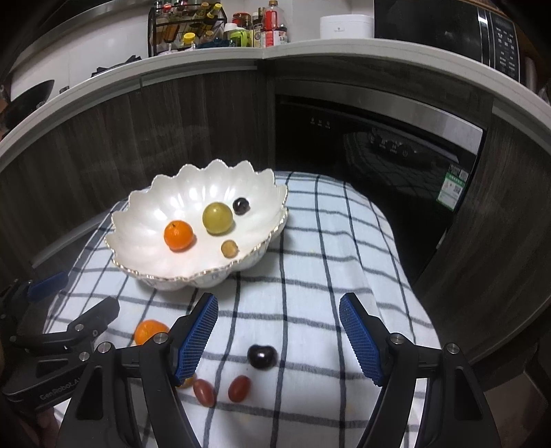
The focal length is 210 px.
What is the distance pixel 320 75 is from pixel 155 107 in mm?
442

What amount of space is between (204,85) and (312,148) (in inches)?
14.64

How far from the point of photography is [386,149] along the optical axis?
38.7 cm

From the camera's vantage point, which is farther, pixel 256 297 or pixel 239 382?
pixel 256 297

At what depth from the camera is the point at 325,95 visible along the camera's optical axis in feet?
1.428

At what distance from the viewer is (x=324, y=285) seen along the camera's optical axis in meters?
0.257

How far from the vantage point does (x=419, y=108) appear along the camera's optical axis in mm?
275

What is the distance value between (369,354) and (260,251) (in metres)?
0.172

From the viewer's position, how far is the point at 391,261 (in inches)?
10.91

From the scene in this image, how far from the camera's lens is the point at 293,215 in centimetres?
36.6

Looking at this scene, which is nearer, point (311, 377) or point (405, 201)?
point (311, 377)

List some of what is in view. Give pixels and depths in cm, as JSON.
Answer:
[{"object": "cloth", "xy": [310, 276], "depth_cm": 26.9}, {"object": "bowl", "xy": [138, 210], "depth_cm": 31.7}]

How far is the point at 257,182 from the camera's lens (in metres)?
0.364

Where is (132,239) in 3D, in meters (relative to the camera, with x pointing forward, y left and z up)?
(0.285, 0.235, -0.003)

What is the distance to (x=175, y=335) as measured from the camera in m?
0.072

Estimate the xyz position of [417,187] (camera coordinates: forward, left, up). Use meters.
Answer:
(0.366, -0.291, 0.104)

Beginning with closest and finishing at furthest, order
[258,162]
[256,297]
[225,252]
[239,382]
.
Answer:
1. [239,382]
2. [256,297]
3. [225,252]
4. [258,162]

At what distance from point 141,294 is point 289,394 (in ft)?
0.748
